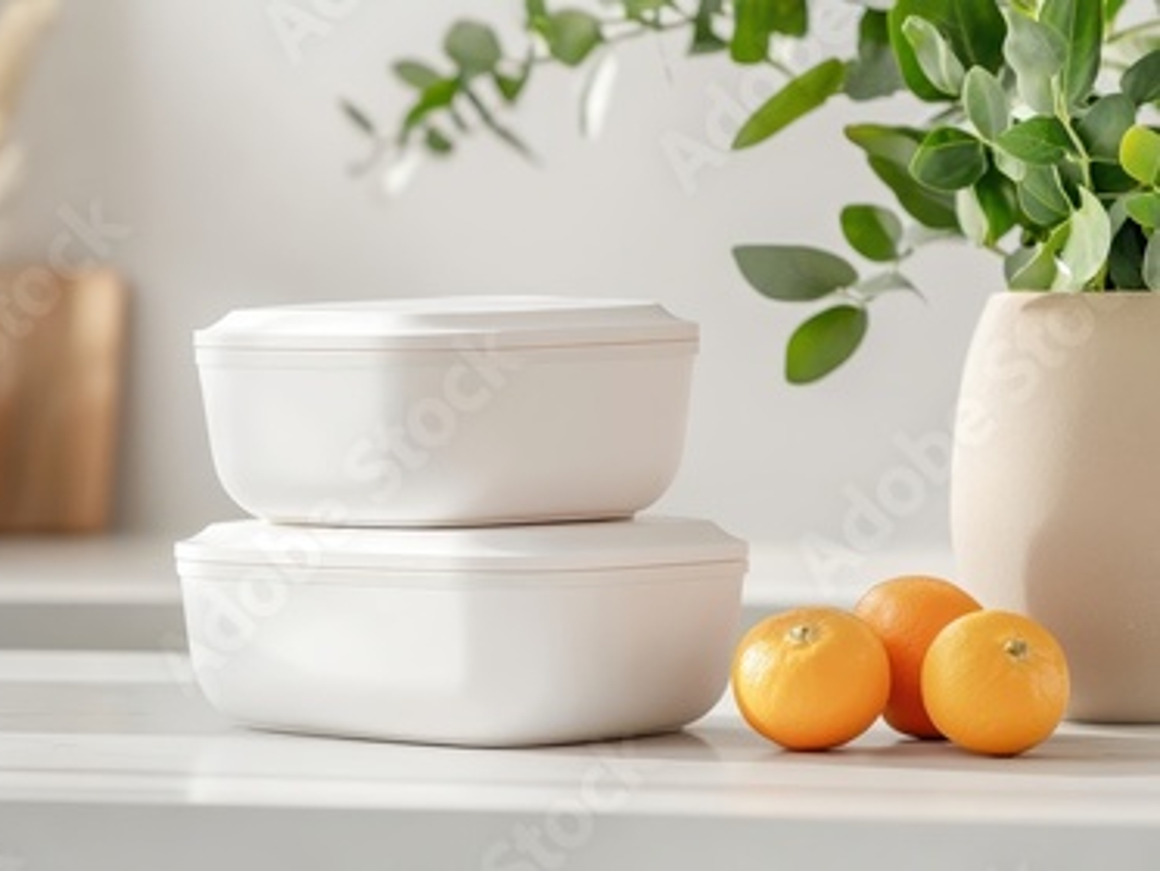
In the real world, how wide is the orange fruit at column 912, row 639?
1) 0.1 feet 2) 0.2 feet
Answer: 2
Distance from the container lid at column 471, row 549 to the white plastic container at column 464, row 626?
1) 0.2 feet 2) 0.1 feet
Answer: 2
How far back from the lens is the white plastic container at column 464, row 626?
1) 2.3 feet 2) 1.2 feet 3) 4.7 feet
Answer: 3
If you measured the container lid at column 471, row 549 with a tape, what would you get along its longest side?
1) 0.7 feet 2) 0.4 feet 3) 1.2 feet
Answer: 1
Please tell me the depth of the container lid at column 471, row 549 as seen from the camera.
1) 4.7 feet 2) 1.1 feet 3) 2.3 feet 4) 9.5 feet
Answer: 1
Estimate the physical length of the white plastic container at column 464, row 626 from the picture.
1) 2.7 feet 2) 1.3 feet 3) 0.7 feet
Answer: 3
